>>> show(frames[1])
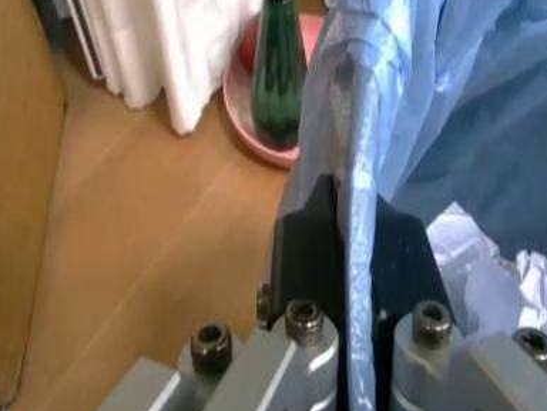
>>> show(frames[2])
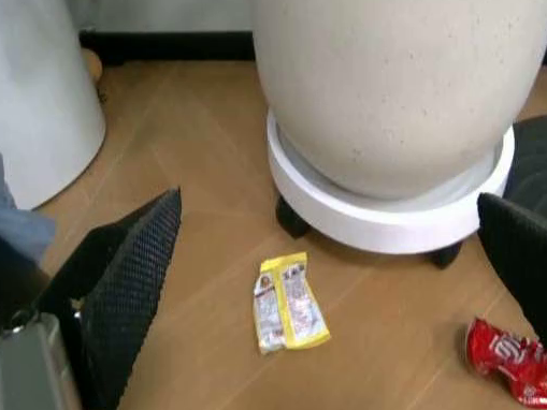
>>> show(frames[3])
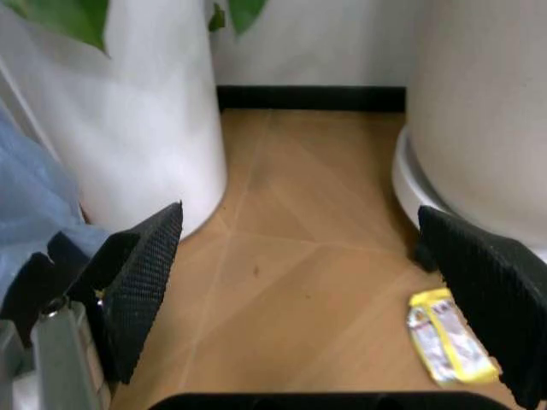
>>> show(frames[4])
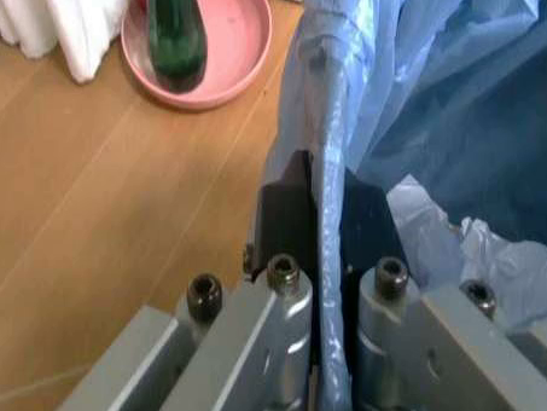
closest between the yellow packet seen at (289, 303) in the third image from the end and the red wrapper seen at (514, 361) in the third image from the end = red wrapper
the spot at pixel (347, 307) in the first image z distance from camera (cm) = 9.6
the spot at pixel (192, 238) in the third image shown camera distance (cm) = 69.3
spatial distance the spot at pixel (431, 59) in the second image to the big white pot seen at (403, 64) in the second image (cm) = 2.9
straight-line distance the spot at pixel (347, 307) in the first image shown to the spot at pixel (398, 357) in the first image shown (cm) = 1.4
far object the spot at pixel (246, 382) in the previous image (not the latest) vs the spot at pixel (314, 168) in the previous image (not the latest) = spot at pixel (314, 168) in the previous image (not the latest)
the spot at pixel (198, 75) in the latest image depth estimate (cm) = 56.4
